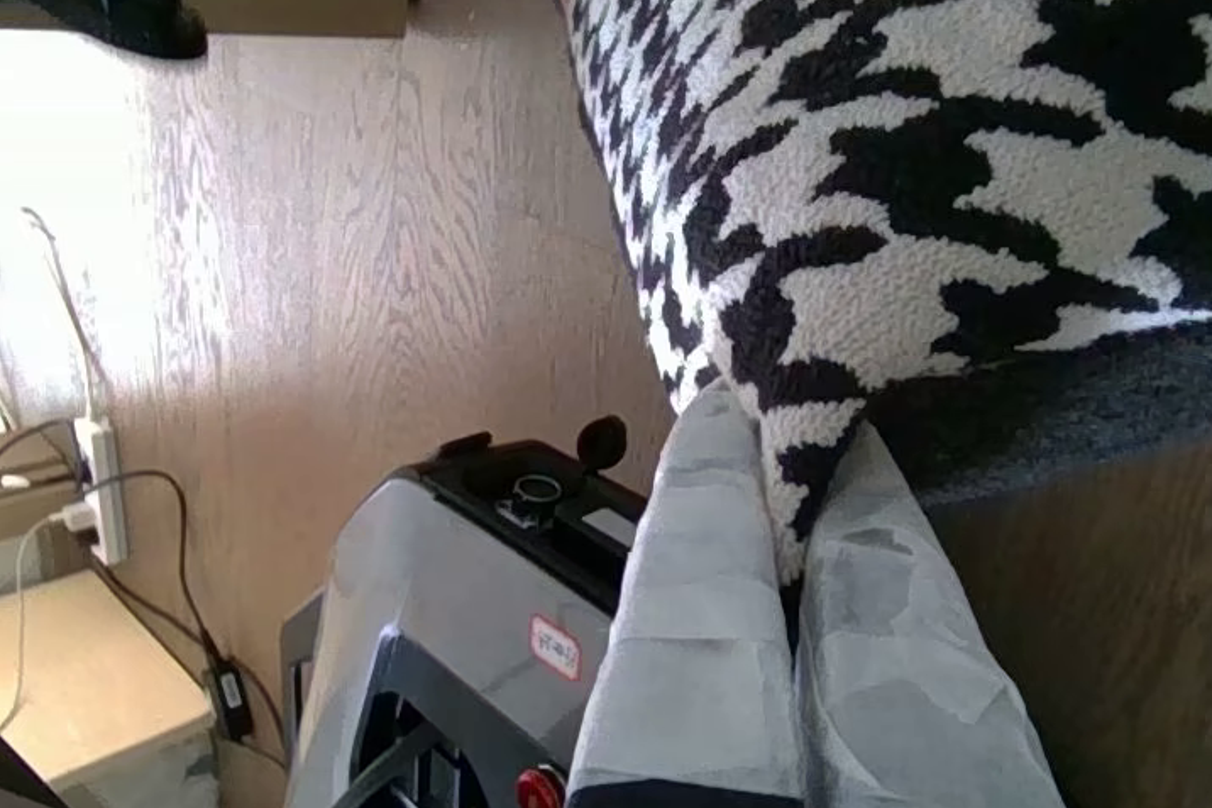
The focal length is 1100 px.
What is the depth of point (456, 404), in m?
0.93
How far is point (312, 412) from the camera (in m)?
1.10
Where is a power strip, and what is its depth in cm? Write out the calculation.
Pixel: (95, 437)
Opposite edges: (93, 418), (111, 566)
Span in pixels = sqrt((111 - 93)^2 + (566 - 418)^2) = 149 px
True span ≈ 21.8 cm
Depth = focal length * true span / span in pixels = 1100 * 21.8 / 149 = 160.9 cm
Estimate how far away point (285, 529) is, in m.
1.21
